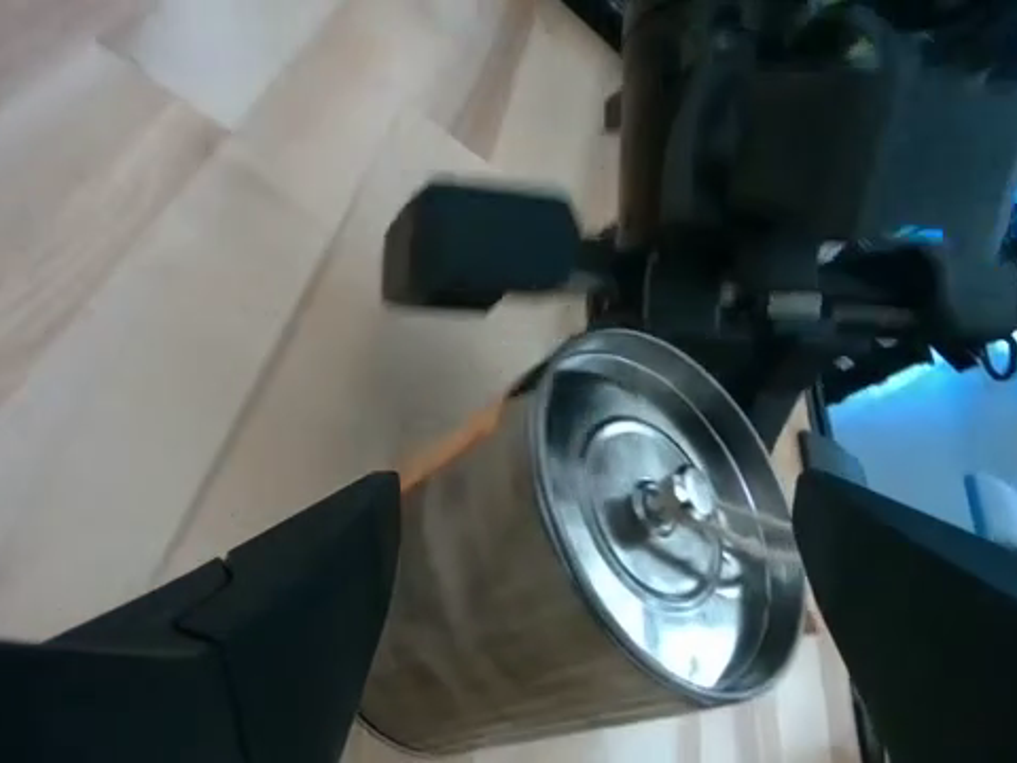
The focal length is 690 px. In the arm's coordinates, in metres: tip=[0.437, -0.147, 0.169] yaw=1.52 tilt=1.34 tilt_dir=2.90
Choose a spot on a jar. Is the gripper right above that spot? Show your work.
Jar: at (664, 509)
Going straight down, the gripper lands at: (495, 595)
Error right in the picture: about 0.022 m
Error up in the picture: about 0.017 m
Picture right, in the arm's axes = (cos(yaw), sin(yaw)) = (cos(1.52), sin(1.52)) = (0.051, 0.999)
Picture up, in the arm's axes = (-sin(yaw), cos(yaw)) = (-0.999, 0.051)
Move = error right * picture right + error up * picture up = 0.022 * (0.051, 0.999) + 0.017 * (-0.999, 0.051) = (-0.016, 0.023) m
New position = tip + move = (0.437, -0.147) + (-0.016, 0.023) = (0.421, -0.124) m
Length of the move = sqrt((-0.016)^2 + 0.023^2) = 0.028 m
Lined up (within 0.02 m)? 0.028 >= 0.02, so no
